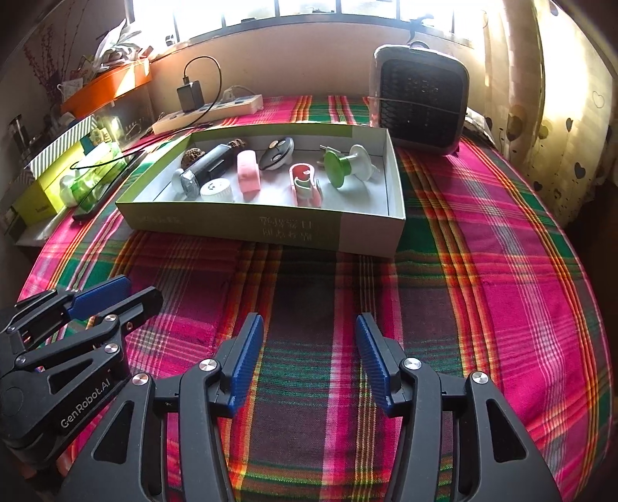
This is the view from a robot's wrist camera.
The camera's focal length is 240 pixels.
### The spot at pixel [143, 256] or the spot at pixel [265, 294], farther from camera? Reply in plain English.
The spot at pixel [143, 256] lies farther out.

### Tell me how far into the scene the spot at pixel [140, 150] sits, measured from the camera. Reply in plain English.
Looks like 0.31m.

### Which has the larger depth value, the spot at pixel [470, 146] or the spot at pixel [440, 350]? Reply in plain English.
That would be the spot at pixel [470, 146].

### Farther one, the spot at pixel [290, 417] or the spot at pixel [104, 296]? Reply in plain English.
The spot at pixel [104, 296] is more distant.

### Please determine how far apart the spot at pixel [143, 256] and the spot at pixel [140, 150] are. Reply in plain English.
About 0.28m.

